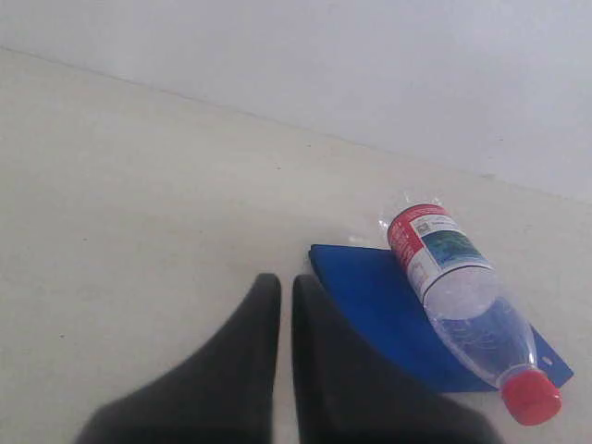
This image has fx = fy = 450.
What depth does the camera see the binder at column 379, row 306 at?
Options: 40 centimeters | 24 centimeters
40 centimeters

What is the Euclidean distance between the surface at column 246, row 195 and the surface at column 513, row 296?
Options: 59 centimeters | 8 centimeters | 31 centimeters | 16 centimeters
31 centimeters

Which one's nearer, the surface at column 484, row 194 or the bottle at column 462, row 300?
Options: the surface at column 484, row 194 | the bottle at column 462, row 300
the bottle at column 462, row 300

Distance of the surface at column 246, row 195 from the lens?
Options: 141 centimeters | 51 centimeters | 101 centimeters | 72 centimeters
51 centimeters

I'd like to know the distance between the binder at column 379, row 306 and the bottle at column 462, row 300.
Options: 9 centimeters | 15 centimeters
9 centimeters

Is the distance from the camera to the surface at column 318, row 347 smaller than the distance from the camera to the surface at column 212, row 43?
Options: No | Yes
Yes

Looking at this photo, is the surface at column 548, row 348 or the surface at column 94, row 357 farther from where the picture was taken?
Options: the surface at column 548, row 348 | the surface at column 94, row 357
the surface at column 548, row 348

